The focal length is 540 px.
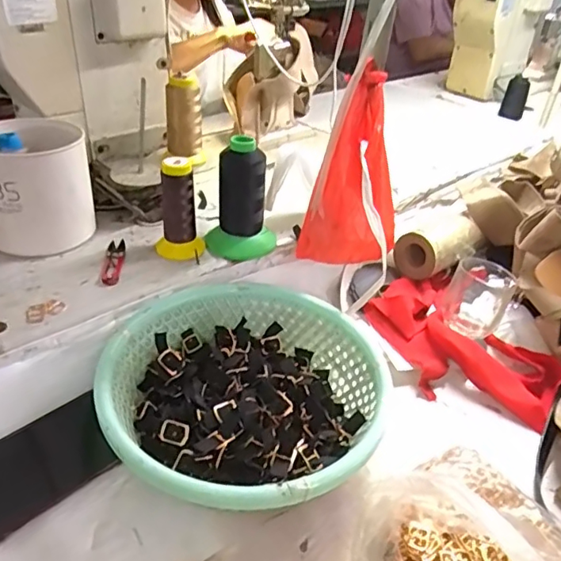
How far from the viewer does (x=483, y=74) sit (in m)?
1.383

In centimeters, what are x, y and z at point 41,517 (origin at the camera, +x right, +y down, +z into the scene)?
(-21.0, 20.8, 47.7)

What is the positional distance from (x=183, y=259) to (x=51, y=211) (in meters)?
0.170

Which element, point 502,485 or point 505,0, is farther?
point 505,0

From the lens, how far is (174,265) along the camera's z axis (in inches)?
25.73

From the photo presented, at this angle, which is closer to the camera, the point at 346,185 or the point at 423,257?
the point at 346,185

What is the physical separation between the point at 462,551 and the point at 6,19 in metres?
0.742

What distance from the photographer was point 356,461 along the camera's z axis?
1.428 ft

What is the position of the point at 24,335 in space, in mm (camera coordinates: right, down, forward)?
(-252, 54, 534)

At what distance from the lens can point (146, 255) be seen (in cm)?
67.4

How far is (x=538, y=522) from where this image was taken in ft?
1.560

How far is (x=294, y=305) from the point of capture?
613mm

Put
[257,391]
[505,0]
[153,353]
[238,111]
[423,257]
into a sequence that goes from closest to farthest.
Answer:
[257,391] < [153,353] < [423,257] < [238,111] < [505,0]

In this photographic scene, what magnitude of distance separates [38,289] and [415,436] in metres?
0.440

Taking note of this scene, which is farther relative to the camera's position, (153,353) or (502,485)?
(153,353)

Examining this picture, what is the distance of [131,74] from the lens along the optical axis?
0.771 metres

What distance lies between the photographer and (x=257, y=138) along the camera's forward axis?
100.3 cm

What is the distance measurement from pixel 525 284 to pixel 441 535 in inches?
12.72

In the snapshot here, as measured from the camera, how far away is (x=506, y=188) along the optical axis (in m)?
0.865

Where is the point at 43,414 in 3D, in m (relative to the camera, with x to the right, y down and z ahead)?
(-0.230, 0.131, 0.529)

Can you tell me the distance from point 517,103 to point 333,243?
0.880 m

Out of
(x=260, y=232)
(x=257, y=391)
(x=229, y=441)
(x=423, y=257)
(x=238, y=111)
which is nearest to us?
(x=229, y=441)

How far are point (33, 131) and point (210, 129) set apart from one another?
0.430m
